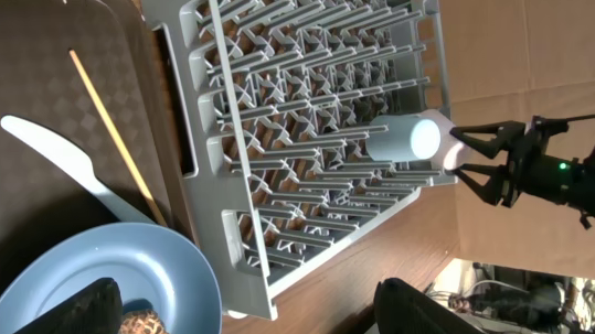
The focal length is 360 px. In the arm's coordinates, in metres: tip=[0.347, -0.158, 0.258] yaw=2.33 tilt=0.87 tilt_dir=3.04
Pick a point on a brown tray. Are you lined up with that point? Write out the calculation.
Brown tray: at (1, 21)
Spot straight below the gripper: (33, 224)
Gap right in the image ~ -0.030 m
Gap up in the image ~ 0.157 m
Image right, in the arm's axes = (cos(yaw), sin(yaw)) = (cos(2.33), sin(2.33)) = (-0.688, 0.725)
Image up, in the arm's axes = (-sin(yaw), cos(yaw)) = (-0.725, -0.688)
Move = gap right * image right + gap up * image up = -0.030 * (-0.688, 0.725) + 0.157 * (-0.725, -0.688) = (-0.093, -0.130) m
Goal = tip + move = (0.347, -0.158) + (-0.093, -0.130) = (0.254, -0.288) m
Distance to move = sqrt((-0.093)**2 + (-0.130)**2) = 0.160 m
Lined up (within 0.02 m)? 0.160 >= 0.02, so no
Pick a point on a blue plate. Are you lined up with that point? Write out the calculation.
Blue plate: at (141, 254)
Spot straight below the gripper: (33, 224)
Gap right in the image ~ 0.086 m
Gap up in the image ~ -0.030 m
Image right, in the arm's axes = (cos(yaw), sin(yaw)) = (cos(2.33), sin(2.33)) = (-0.688, 0.725)
Image up, in the arm's axes = (-sin(yaw), cos(yaw)) = (-0.725, -0.688)
Move = gap right * image right + gap up * image up = 0.086 * (-0.688, 0.725) + (-0.030) * (-0.725, -0.688) = (-0.037, 0.083) m
Goal = tip + move = (0.347, -0.158) + (-0.037, 0.083) = (0.310, -0.075) m
Distance to move = sqrt((-0.037)**2 + 0.083**2) = 0.091 m
Lined up (within 0.02 m)? 0.091 >= 0.02, so no
